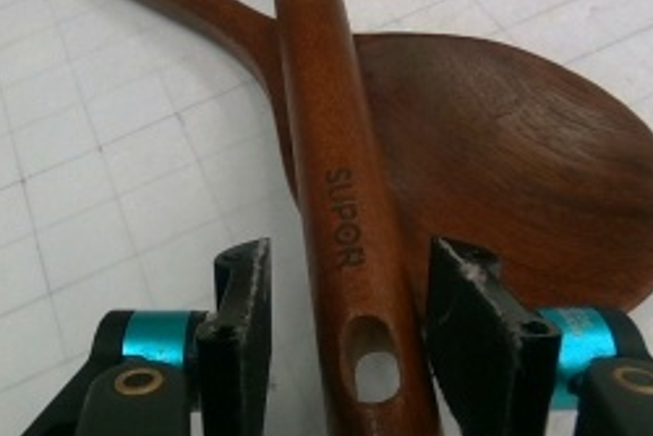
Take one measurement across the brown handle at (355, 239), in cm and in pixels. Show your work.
True size ≈ 1.5 cm
Edge pixels: (308, 250), (395, 231)
Size in the image = √((395 - 308)² + (250 - 231)²) = 89 px
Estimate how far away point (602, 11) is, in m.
0.160
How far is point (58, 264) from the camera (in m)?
0.149
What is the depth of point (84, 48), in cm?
18.4
